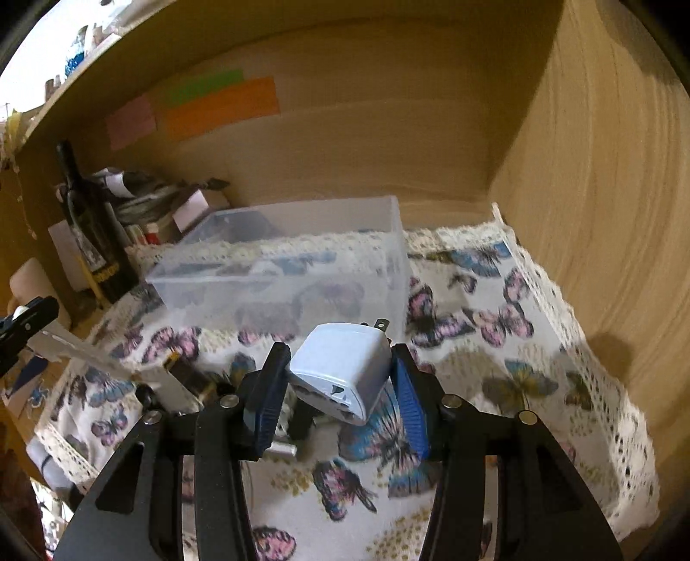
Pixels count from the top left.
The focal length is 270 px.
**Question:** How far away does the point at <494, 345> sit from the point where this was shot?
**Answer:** 207 millimetres

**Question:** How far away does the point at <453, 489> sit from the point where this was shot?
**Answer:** 41 millimetres

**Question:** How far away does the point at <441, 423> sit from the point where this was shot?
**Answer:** 67 millimetres

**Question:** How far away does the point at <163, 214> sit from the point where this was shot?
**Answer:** 345 millimetres

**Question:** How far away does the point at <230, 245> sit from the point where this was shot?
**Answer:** 375 millimetres

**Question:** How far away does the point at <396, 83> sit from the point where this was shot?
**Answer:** 287 millimetres

